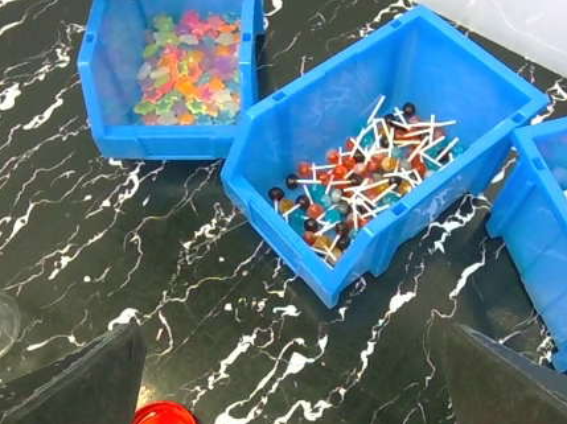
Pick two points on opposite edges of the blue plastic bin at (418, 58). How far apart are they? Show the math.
Real size ≈ 25.1 cm
Edge pixels: (261, 235), (484, 52)
Size in pixels = √((484 - 261)² + (235 - 52)²) = 288 px
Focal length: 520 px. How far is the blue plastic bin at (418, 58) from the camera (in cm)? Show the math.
Distance from the camera = focal length × real size / size in pixels = 520 × 25.1 / 288 = 45.3 cm
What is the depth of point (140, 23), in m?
0.571
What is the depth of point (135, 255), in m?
0.491
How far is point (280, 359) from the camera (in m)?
0.448
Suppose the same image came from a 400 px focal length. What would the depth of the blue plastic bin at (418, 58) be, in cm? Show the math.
Distance from the camera = focal length × real size / size in pixels = 400 × 25.1 / 288 = 34.9 cm
